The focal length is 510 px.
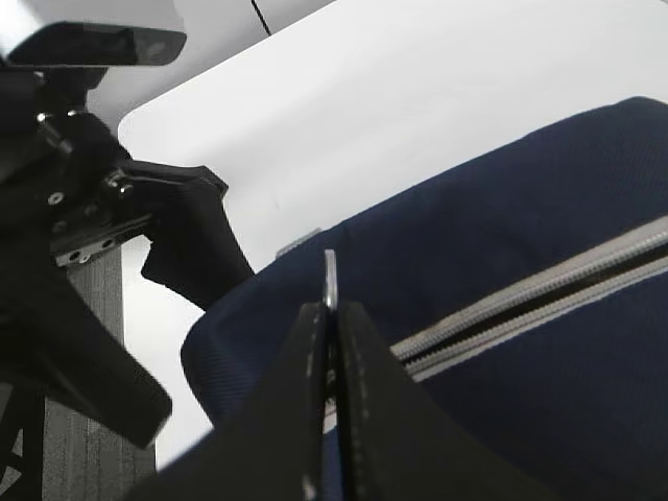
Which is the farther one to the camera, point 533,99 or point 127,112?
point 127,112

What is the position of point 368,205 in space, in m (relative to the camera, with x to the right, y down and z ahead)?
(0.031, -0.025, 0.490)

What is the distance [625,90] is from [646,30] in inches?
3.39

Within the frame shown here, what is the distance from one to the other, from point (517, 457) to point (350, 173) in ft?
1.327

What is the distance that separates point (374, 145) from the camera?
0.538 metres

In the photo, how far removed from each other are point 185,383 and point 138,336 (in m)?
0.083

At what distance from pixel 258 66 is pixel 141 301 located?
1.224 ft

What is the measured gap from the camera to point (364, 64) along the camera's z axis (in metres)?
0.633

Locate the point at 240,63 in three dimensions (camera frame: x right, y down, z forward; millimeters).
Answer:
(-139, -244, 745)

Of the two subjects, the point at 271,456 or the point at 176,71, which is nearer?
the point at 271,456

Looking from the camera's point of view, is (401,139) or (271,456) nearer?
(271,456)

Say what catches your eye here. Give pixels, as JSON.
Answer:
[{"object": "lunch bag", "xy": [543, 344]}]

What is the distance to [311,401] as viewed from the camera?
7.8 cm

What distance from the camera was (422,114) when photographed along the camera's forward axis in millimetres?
541

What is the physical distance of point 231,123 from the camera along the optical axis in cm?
65.8

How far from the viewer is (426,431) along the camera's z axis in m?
0.070

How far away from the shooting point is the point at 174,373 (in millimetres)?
454

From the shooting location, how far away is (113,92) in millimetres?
773
